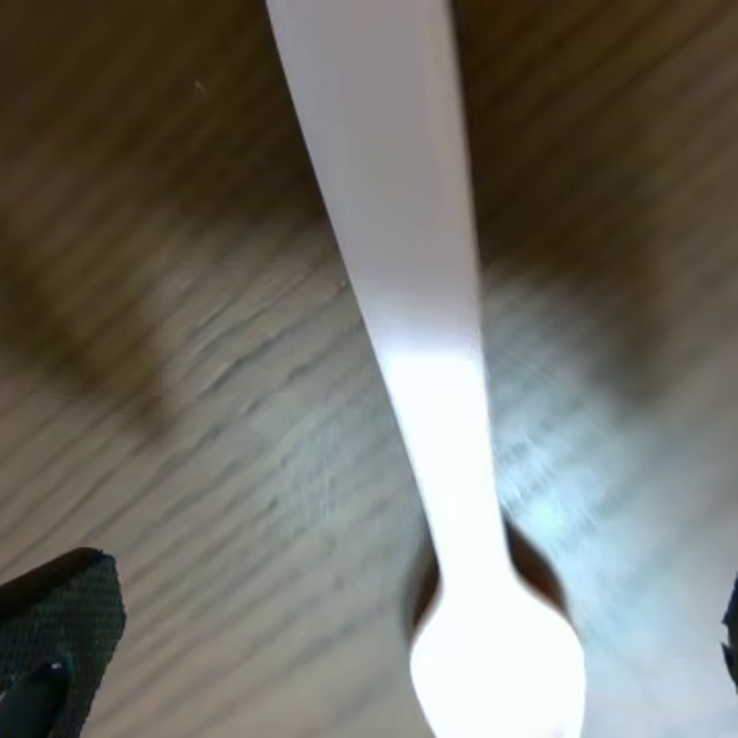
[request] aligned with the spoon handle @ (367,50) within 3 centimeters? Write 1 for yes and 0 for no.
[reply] 0
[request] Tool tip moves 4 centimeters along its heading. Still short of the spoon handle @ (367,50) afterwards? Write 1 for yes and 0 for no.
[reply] 0
